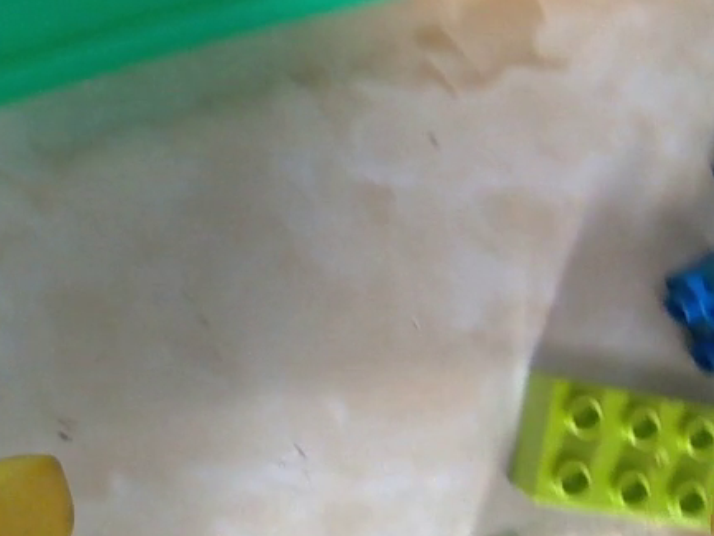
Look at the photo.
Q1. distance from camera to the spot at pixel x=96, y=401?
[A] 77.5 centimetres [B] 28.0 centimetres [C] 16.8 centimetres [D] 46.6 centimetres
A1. [C] 16.8 centimetres

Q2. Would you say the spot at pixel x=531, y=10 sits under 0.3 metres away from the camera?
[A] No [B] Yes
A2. [B] Yes

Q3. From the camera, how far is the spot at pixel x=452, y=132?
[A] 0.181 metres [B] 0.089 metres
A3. [A] 0.181 metres

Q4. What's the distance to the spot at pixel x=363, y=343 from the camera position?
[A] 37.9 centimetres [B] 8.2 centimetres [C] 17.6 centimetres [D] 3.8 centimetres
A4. [C] 17.6 centimetres

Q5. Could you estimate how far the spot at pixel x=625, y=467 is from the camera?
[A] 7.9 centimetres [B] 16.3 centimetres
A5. [B] 16.3 centimetres

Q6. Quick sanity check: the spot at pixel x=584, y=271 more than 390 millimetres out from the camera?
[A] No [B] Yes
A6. [A] No

